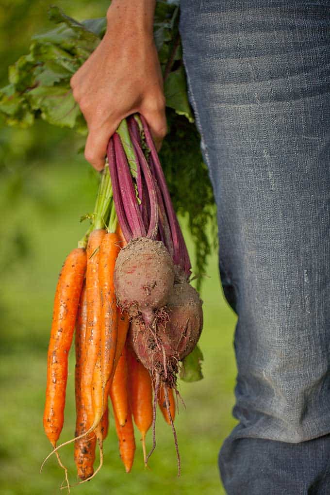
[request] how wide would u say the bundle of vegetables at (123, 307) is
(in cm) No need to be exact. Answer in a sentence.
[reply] Width-wise, the bundle of vegetables at (123, 307) comes in at 15 centimeters.
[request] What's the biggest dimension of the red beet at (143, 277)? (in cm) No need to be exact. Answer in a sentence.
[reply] The real-world length of the red beet at (143, 277) comes to approximately 8 centimeters.
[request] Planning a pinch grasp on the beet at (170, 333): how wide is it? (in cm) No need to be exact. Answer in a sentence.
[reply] The physical width of the beet at (170, 333) comes out to 6 centimeters.
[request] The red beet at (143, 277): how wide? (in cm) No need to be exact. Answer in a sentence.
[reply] The real width of the red beet at (143, 277) is roughly 5 centimeters.
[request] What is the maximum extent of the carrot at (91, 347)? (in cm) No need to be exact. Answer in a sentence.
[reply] The length of the carrot at (91, 347) is about 25 centimeters.
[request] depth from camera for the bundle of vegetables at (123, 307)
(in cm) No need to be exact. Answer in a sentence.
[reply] Relative to the camera, the bundle of vegetables at (123, 307) sits at a depth of 77 centimeters.
